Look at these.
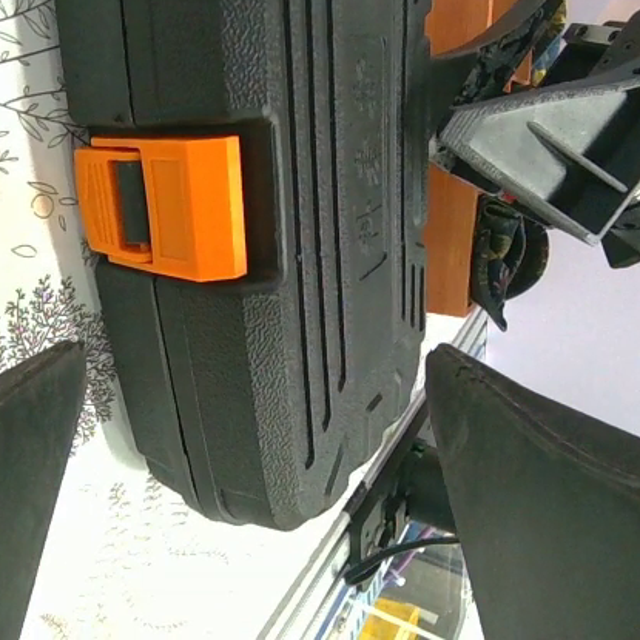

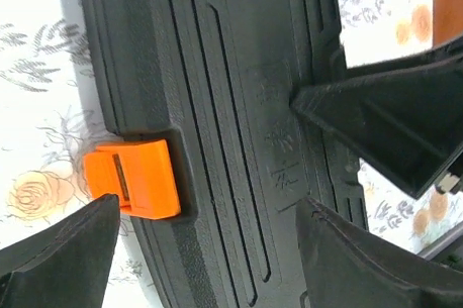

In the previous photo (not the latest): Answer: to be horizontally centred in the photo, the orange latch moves right.
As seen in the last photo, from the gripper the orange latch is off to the left.
